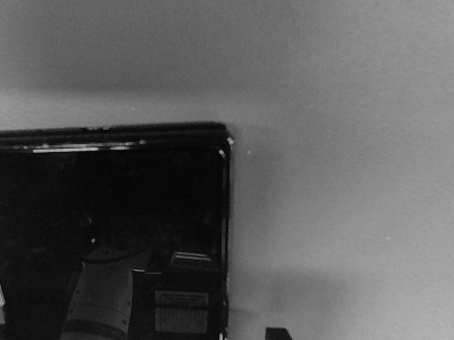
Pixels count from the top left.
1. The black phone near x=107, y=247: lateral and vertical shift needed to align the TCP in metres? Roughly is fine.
0.01 left; 0.05 up
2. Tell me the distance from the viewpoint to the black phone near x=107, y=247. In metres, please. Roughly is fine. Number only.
0.12
